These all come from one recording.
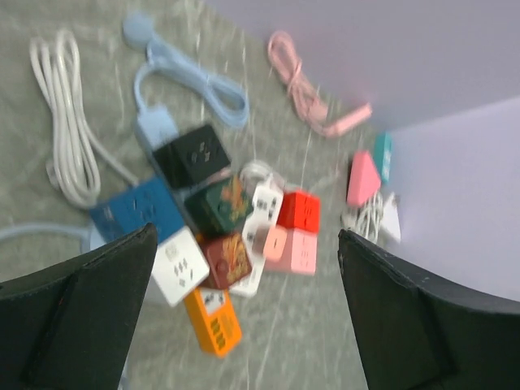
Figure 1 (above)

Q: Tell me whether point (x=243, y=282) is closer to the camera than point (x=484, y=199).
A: Yes.
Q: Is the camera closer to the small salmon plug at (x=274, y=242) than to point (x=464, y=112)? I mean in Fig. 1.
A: Yes.
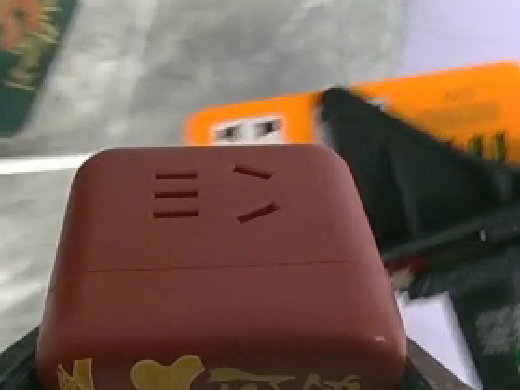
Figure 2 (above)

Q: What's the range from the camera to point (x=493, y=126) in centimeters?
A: 32.7
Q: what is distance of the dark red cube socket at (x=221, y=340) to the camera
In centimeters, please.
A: 10.1
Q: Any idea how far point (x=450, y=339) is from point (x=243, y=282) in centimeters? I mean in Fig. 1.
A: 39.2
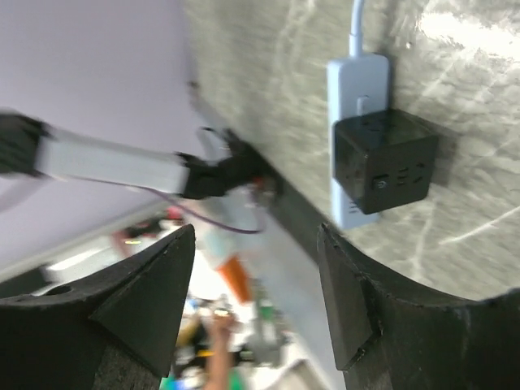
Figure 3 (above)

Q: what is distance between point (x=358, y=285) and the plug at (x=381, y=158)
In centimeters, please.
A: 16.4
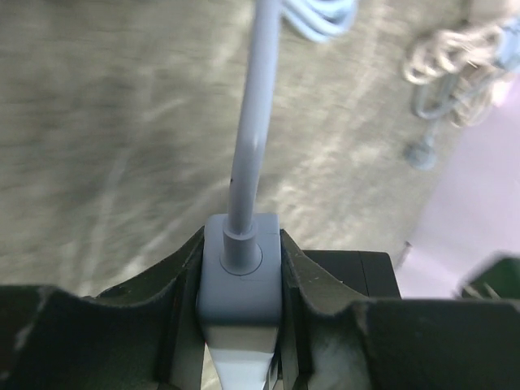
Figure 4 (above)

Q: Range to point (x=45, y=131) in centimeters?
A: 12.9
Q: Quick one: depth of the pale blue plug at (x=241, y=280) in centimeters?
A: 10.4
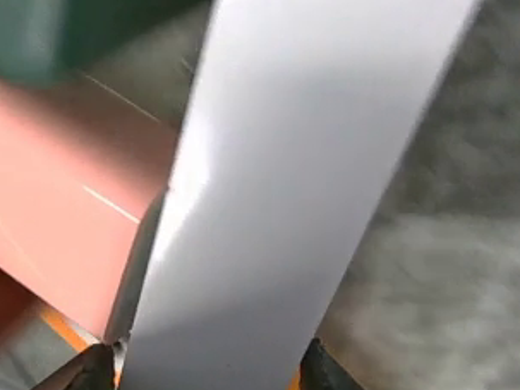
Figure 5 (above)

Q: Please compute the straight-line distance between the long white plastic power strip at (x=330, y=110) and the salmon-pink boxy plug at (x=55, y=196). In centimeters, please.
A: 5.1
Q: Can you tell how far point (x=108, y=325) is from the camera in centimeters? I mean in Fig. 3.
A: 7.1
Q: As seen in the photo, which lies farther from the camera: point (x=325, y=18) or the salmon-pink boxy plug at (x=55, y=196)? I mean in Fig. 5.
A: salmon-pink boxy plug at (x=55, y=196)
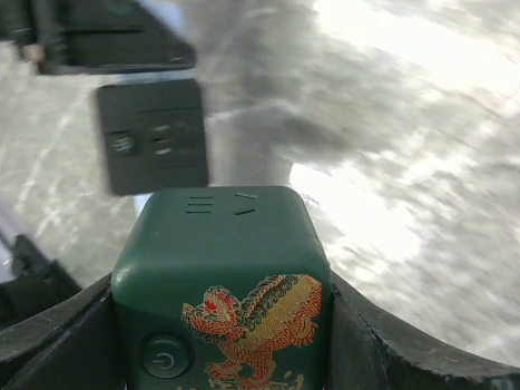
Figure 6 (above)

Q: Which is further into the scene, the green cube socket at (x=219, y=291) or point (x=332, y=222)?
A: point (x=332, y=222)
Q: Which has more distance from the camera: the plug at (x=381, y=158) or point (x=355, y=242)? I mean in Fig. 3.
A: point (x=355, y=242)
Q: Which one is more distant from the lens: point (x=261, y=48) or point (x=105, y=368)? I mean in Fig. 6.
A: point (x=261, y=48)
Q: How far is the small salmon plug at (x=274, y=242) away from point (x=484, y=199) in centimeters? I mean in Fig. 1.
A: 64.1
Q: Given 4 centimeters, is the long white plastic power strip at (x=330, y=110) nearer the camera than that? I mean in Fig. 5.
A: No.
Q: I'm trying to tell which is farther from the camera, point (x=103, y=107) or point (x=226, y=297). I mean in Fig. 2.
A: point (x=103, y=107)
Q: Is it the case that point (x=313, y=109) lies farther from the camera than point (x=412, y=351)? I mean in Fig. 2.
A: Yes.
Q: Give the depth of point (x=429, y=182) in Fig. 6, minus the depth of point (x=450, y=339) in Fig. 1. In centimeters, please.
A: 22.0
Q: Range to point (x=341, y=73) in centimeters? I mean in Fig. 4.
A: 25.6
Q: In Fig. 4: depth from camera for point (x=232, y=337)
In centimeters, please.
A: 10.9
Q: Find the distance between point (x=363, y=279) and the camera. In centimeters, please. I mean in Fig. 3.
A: 8.4
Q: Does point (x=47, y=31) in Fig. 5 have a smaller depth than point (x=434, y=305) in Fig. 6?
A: Yes.
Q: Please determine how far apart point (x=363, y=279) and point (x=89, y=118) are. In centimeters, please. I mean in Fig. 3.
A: 76.0
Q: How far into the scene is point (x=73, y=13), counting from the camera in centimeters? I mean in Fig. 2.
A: 23.2
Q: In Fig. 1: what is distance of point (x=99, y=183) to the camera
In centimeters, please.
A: 33.2
